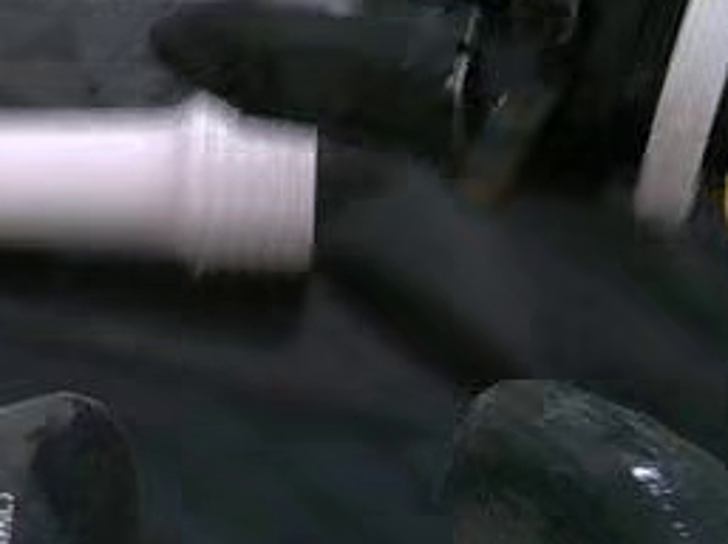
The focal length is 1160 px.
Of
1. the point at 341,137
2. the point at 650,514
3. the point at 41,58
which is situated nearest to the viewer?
the point at 650,514

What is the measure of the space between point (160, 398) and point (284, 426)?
0.033 meters

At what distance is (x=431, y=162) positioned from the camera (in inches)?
10.56

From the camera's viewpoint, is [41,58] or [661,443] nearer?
[661,443]

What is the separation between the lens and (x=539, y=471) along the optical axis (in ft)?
0.264

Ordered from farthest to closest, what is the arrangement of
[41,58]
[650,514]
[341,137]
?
[41,58] > [341,137] > [650,514]

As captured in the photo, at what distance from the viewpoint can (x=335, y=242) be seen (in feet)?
1.127

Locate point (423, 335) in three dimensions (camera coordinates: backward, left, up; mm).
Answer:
(-313, -15, -17)

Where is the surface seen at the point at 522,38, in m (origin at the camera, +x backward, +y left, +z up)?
(-0.249, -0.031, 0.048)

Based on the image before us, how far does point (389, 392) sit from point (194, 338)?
0.055m

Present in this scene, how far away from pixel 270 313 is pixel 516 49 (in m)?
0.105

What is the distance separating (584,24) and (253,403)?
0.378 ft

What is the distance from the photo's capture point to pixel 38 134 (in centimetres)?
33.8

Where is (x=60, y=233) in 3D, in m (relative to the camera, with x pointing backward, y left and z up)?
(-0.337, 0.091, 0.012)

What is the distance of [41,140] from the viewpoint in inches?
13.24

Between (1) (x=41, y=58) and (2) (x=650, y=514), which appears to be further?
(1) (x=41, y=58)

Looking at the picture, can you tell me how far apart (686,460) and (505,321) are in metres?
0.241

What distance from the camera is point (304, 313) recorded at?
0.319 meters

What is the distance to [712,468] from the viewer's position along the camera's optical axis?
78 mm

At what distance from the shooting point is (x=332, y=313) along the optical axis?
32.0 centimetres

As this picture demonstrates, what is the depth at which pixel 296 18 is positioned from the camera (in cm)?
26.5
